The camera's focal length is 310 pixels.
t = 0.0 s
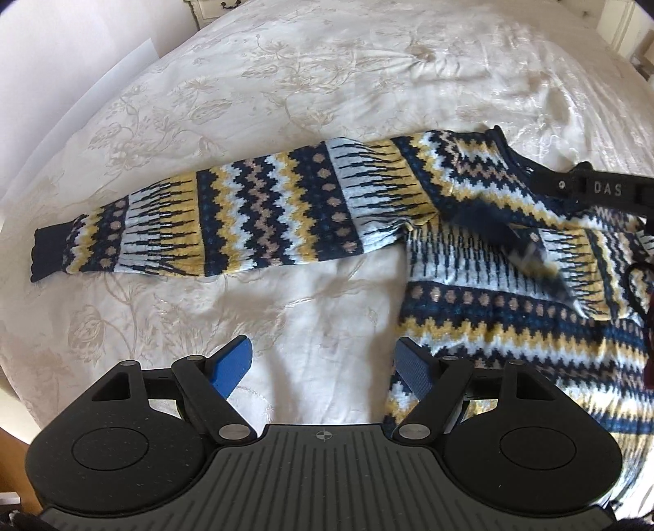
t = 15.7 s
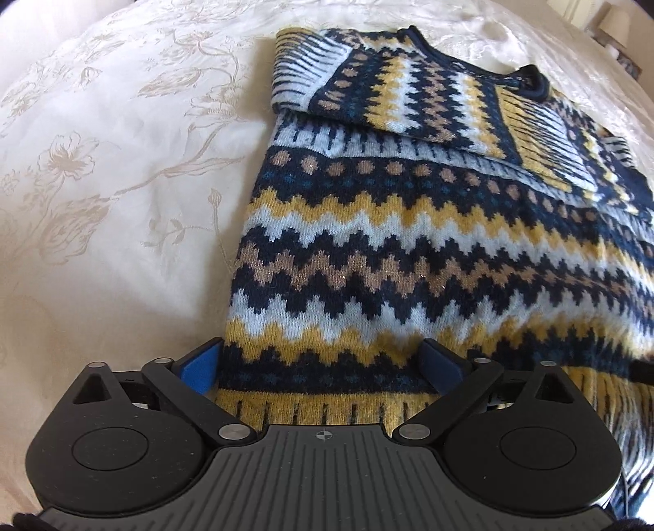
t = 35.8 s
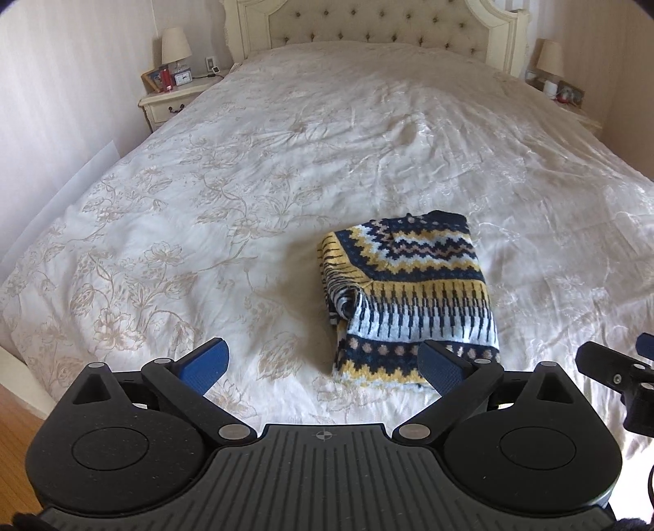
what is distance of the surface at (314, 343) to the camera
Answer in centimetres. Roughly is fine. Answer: Around 30 centimeters
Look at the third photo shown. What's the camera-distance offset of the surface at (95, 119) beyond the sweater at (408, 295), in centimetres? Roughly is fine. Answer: Around 63 centimeters
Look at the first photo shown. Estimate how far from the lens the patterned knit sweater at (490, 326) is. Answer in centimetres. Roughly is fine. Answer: Around 22 centimeters
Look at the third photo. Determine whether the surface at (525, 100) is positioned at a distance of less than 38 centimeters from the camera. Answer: No
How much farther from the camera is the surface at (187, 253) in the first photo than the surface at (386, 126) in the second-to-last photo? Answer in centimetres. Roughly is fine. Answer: 8 centimeters
